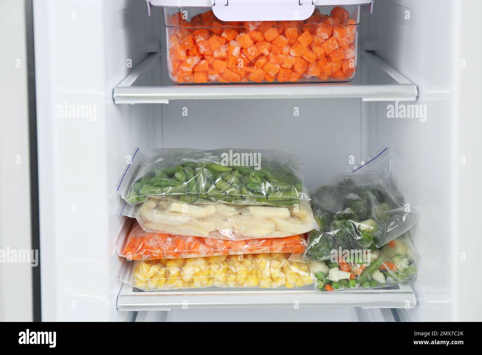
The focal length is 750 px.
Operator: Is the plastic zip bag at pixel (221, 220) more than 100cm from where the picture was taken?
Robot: Nope.
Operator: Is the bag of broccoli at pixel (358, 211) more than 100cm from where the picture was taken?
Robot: Nope.
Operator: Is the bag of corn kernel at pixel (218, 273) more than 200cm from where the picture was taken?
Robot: Nope.
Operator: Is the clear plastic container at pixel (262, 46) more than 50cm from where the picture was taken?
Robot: Yep.
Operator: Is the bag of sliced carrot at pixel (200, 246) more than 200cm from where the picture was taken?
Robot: Nope.
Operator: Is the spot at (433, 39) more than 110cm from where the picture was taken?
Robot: Nope.
